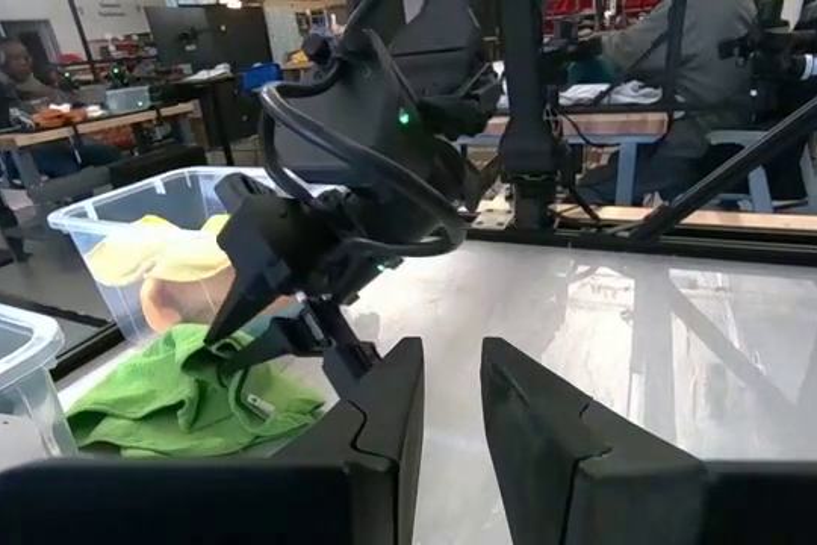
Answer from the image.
If the gripper pushed the white tag seen at x=6, y=445 sideways away from itself, which way would the white tag seen at x=6, y=445 slide, left or right, from the camera's view?
A: left
B: right
Answer: A
To move the dark green towel seen at x=164, y=409 toward the middle of the image, do I slide it right or left?
A: right
B: left
Answer: A
